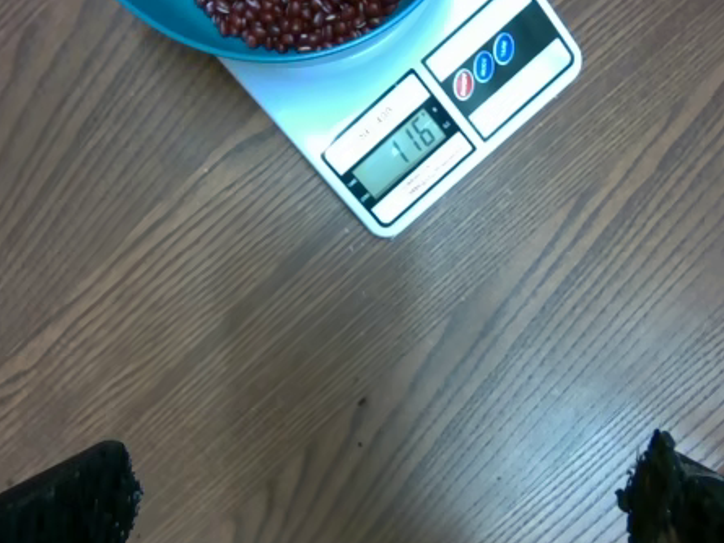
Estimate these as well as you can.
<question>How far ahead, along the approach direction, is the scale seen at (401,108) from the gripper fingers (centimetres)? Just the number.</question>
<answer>22.5</answer>
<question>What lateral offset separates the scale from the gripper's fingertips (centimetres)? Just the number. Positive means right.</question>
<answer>0.4</answer>
